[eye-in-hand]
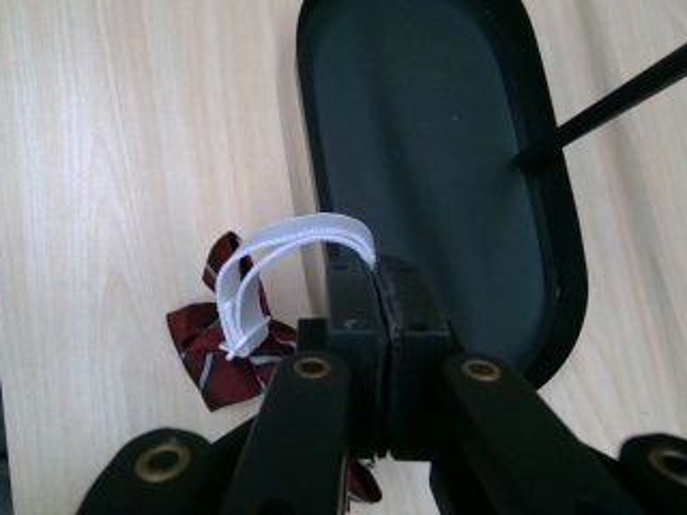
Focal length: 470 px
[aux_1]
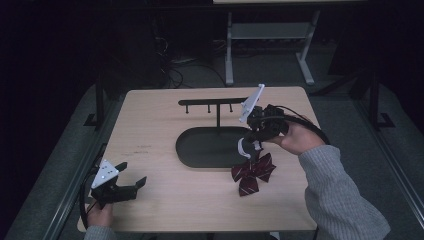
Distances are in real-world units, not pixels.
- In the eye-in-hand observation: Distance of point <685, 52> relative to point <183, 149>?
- Just about 25.5 centimeters.
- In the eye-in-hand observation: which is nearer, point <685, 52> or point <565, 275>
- I'd say point <685, 52>.
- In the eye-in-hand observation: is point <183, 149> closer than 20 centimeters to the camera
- No
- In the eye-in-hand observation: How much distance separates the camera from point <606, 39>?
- I'd estimate 34.7 centimeters.
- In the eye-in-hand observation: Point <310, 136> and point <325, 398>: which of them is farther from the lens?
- It's point <310, 136>.
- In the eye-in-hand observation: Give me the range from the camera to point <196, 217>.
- Close to 28.6 centimeters.
